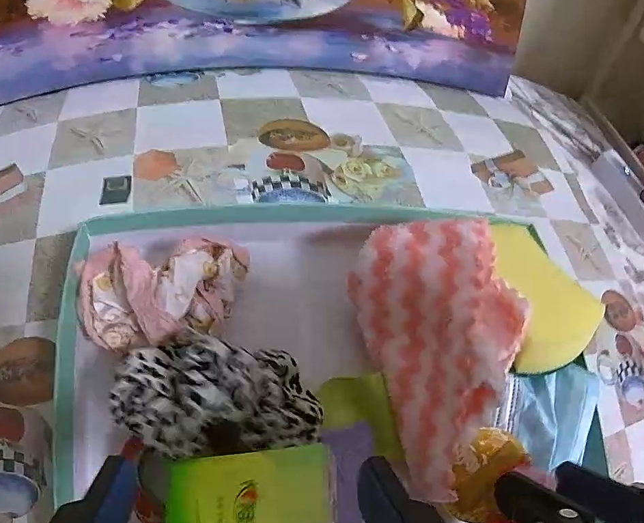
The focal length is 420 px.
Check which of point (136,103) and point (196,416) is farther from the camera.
Point (136,103)
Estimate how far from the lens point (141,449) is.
Approx. 6.1 inches
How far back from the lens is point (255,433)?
Approx. 5.8 inches
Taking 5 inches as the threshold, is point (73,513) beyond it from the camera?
No
